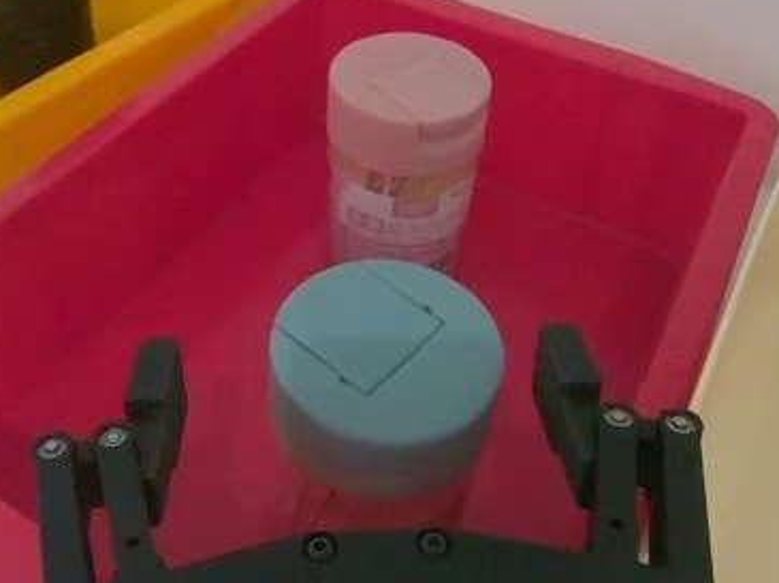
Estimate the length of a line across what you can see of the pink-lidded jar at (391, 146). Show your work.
Physical size ≈ 4.5 cm
Edges: (330, 142), (481, 153)
Apparent size = √((481 - 330)² + (153 - 142)²) = 151 px
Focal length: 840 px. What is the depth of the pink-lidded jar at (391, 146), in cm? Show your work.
Depth = focal length × physical size / apparent size = 840 × 4.5 / 151 = 25.0 cm
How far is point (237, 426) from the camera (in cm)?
25.0
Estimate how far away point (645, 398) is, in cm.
17.9
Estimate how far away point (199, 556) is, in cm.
22.2
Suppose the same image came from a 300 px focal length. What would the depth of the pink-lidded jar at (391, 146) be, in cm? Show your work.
Depth = focal length × physical size / apparent size = 300 × 4.5 / 151 = 8.9 cm
